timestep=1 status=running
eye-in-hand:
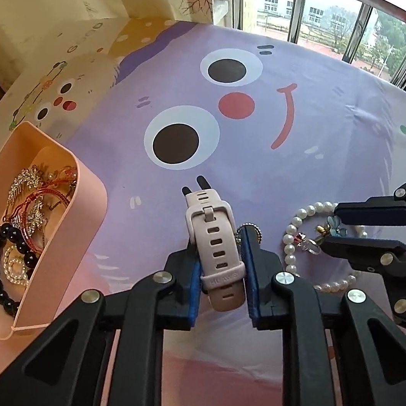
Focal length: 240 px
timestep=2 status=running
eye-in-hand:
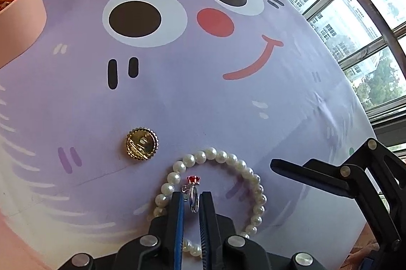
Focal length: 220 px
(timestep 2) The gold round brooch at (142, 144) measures 0.8 in across.
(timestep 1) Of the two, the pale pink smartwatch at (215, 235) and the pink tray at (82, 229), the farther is the pink tray.
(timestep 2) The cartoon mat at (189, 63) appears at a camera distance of 5.9 in.
